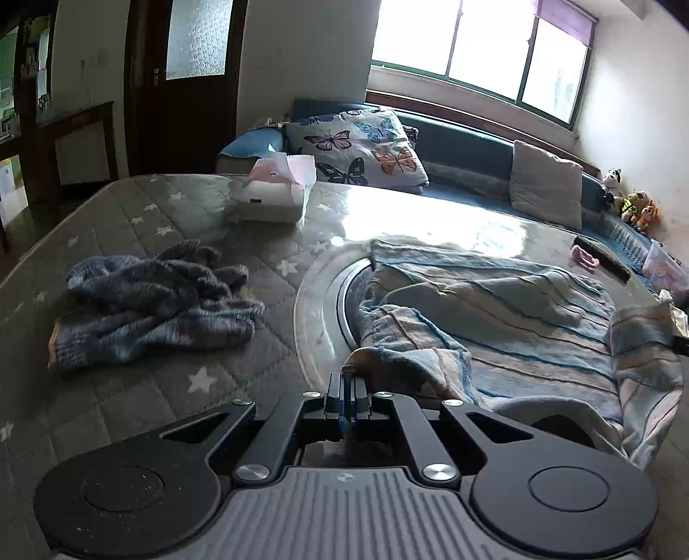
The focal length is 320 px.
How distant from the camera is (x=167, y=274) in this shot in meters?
0.26

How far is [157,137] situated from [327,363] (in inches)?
95.48

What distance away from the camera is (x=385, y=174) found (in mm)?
1435

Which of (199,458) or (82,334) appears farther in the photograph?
(82,334)

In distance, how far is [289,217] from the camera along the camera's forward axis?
41.7cm

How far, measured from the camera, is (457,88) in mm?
2030

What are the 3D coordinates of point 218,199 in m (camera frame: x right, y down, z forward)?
(-0.207, -0.168, 0.469)

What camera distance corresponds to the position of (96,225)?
373 millimetres

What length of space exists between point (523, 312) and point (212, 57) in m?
2.46

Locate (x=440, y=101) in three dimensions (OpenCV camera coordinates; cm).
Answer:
(74.3, -159.7, 209.4)

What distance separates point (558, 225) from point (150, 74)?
3.05m

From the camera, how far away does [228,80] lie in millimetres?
1547

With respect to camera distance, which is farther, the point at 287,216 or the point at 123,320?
the point at 287,216

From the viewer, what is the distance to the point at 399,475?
0.196 ft

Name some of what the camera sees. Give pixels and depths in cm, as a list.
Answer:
- white tissue box (271, 193): 39.7 cm
- grey cushion (547, 183): 168.2 cm
- pale blue striped garment (507, 319): 32.1 cm
- crumpled blue-grey knitted garment (150, 302): 24.5 cm
- butterfly cushion (366, 145): 142.5 cm

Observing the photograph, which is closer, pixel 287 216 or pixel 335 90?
pixel 287 216

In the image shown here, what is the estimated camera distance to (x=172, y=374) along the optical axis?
22.3 centimetres

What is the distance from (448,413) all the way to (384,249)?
330 mm
